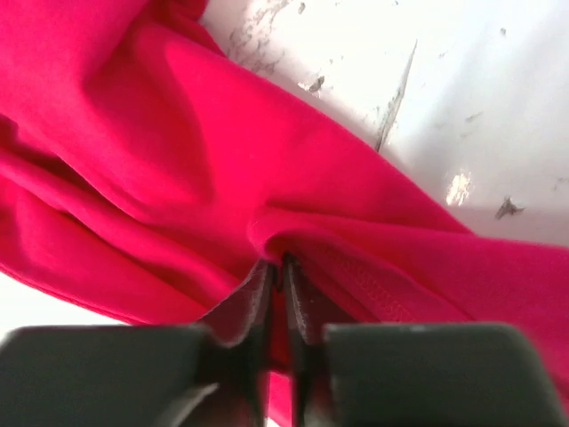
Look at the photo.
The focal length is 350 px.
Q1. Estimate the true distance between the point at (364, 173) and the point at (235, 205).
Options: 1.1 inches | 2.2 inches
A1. 2.2 inches

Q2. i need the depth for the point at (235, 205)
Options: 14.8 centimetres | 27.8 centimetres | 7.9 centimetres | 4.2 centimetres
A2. 14.8 centimetres

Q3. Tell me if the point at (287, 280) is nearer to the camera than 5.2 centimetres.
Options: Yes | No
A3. No

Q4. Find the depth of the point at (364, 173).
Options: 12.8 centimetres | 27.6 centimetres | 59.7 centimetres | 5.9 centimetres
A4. 12.8 centimetres

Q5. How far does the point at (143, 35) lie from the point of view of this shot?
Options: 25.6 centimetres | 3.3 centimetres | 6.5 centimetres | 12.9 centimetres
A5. 12.9 centimetres

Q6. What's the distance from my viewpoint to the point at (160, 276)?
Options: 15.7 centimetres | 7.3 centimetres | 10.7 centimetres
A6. 15.7 centimetres

